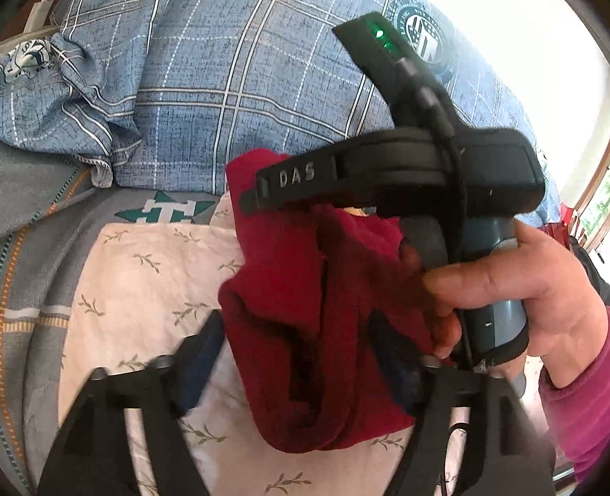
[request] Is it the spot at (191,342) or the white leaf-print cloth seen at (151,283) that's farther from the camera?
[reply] The white leaf-print cloth seen at (151,283).
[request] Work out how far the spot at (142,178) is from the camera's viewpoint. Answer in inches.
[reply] 8.4 inches.
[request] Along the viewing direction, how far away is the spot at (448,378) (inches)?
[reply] 2.5 inches.
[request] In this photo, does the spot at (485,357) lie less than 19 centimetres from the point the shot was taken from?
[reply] Yes.
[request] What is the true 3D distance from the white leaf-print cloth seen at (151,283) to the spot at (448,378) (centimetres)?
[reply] 16.6 centimetres.
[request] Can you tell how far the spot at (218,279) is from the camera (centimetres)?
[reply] 15.7 centimetres.
